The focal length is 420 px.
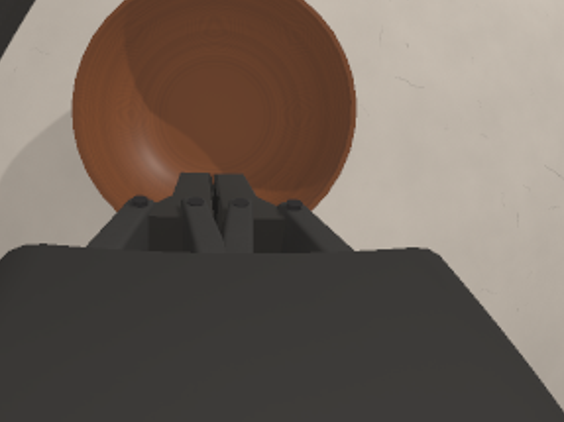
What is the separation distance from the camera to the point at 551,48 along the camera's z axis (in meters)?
0.293

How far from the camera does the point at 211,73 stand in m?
0.252

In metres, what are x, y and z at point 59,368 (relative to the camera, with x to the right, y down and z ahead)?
(-0.025, 0.020, 0.043)

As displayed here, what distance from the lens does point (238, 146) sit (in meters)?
0.258

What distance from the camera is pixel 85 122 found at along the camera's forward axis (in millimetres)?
207

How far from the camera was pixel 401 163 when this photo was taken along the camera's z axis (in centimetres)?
27.8

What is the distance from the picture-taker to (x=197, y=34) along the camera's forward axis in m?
0.241

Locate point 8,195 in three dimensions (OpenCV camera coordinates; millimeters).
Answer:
(-182, -4, 243)

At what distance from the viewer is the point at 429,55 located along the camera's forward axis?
0.276 m

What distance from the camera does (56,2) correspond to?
0.237m

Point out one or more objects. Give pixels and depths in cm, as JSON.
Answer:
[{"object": "bowl", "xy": [215, 91], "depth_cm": 25.3}]
